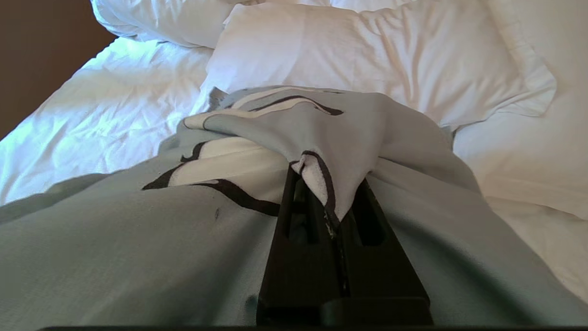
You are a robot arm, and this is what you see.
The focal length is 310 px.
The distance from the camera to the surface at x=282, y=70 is seventy centimetres.
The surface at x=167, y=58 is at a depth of ninety-seven centimetres.
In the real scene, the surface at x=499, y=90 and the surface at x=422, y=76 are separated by fifteen centimetres, point to point.
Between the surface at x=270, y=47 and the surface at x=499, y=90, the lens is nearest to the surface at x=499, y=90.
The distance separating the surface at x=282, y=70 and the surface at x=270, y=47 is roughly seven centimetres.
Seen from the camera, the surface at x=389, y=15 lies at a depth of seventy-four centimetres.
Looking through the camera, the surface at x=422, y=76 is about sixty-six centimetres away.
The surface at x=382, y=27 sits seventy-two centimetres from the camera.
